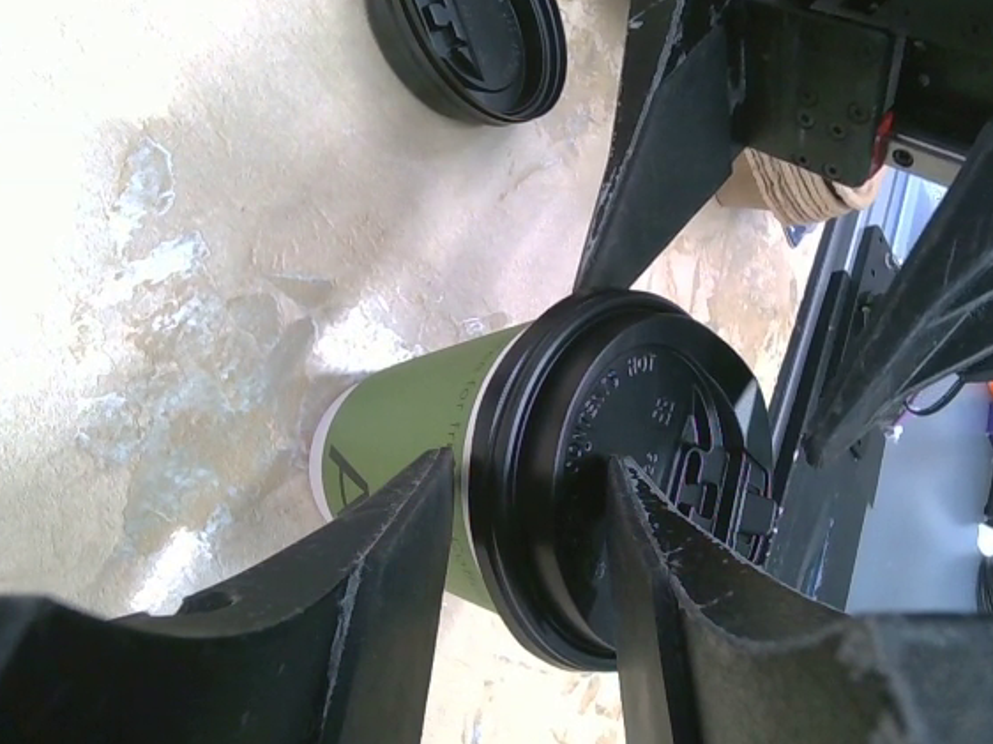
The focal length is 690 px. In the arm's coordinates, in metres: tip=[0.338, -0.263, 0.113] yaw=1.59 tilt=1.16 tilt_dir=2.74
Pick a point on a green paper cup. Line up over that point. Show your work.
Green paper cup: pixel (613, 373)
Spot straight below the gripper: (526, 467)
Error right in the picture ≈ 0.011 m
Error up in the picture ≈ 0.021 m
Picture right, in the arm's axes = (cos(yaw), sin(yaw)) = (cos(1.59), sin(1.59)) = (-0.019, 1.000)
Picture up, in the arm's axes = (-sin(yaw), cos(yaw)) = (-1.000, -0.019)
Move = error right × picture right + error up × picture up = 0.011 × (-0.019, 1.000) + 0.021 × (-1.000, -0.019) = (-0.021, 0.011) m
Goal = tip + move = (0.338, -0.263) + (-0.021, 0.011) = (0.317, -0.252) m
Distance to move = √((-0.021)² + 0.011²) = 0.024 m
Already lined up (within 0.02 m)? 0.024 ≥ 0.02, so no
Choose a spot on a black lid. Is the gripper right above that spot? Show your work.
Black lid: pixel (465, 20)
Spot straight below the gripper: (526, 467)
Error right in the picture ≈ 0.045 m, ignoring height (the point only appears left of the landing spot because of the viewpoint)
Error up in the picture ≈ 0.174 m
Picture right, in the arm's axes = (cos(yaw), sin(yaw)) = (cos(1.59), sin(1.59)) = (-0.019, 1.000)
Picture up, in the arm's axes = (-sin(yaw), cos(yaw)) = (-1.000, -0.019)
Move = error right × picture right + error up × picture up = 0.045 × (-0.019, 1.000) + 0.174 × (-1.000, -0.019) = (-0.175, 0.042) m
Goal = tip + move = (0.338, -0.263) + (-0.175, 0.042) = (0.163, -0.221) m
Distance to move = √((-0.175)² + 0.042²) = 0.180 m
Lined up (within 0.02 m)? 0.180 ≥ 0.02, so no
